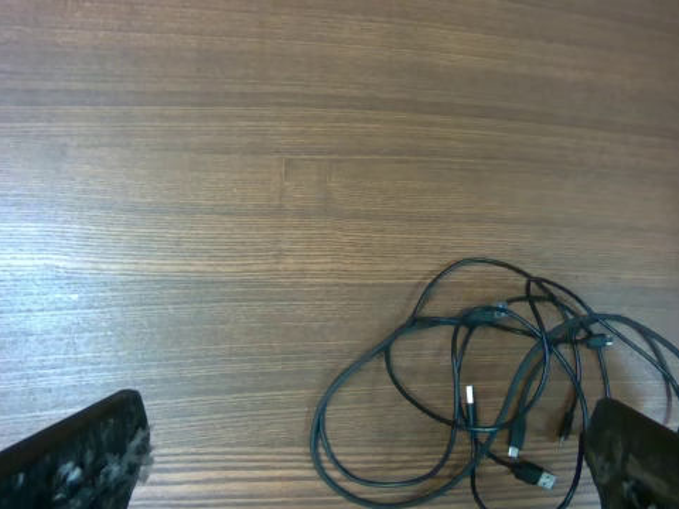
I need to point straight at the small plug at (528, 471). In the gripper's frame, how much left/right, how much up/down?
Move the gripper 11.9 centimeters right and 22.9 centimeters down.
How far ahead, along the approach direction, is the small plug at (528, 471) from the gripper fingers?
16.9 centimeters forward.
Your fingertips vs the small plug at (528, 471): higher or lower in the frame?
The fingertips are higher in the frame.
